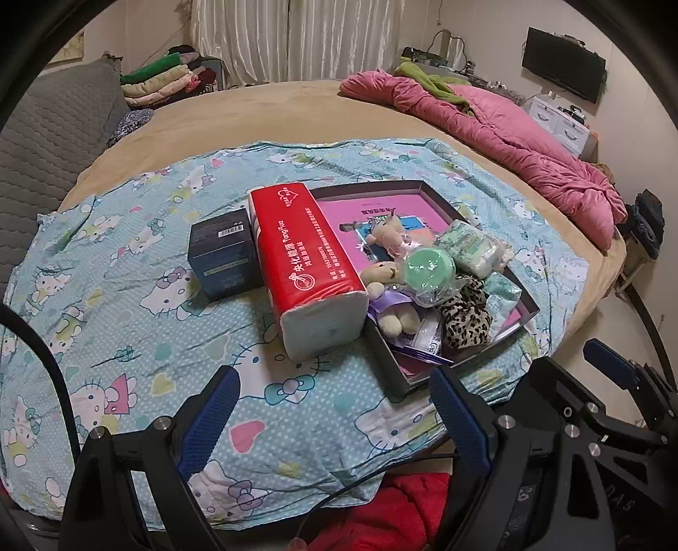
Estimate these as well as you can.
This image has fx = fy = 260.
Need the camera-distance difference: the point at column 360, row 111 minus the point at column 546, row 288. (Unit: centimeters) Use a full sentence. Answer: Taking the point at column 546, row 288 as the reference, the point at column 360, row 111 is farther away by 46.0 centimetres.
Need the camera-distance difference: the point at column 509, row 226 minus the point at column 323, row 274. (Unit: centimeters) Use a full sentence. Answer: Taking the point at column 323, row 274 as the reference, the point at column 509, row 226 is farther away by 21.0 centimetres.
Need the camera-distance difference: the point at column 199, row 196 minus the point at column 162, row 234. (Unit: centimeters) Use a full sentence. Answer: Taking the point at column 162, row 234 as the reference, the point at column 199, row 196 is farther away by 6.7 centimetres.
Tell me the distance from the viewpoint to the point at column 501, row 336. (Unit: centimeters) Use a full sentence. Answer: Measured from the camera, the point at column 501, row 336 is 27.2 centimetres away.
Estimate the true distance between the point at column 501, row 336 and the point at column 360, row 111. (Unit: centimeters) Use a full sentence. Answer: The vector from the point at column 501, row 336 to the point at column 360, row 111 has a length of 91.4 centimetres.
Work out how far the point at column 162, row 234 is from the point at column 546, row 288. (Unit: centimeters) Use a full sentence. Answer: The point at column 162, row 234 and the point at column 546, row 288 sit about 64.5 centimetres from each other.
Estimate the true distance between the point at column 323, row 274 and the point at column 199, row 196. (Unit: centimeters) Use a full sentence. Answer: The Euclidean distance from the point at column 323, row 274 to the point at column 199, row 196 measures 36.8 centimetres.
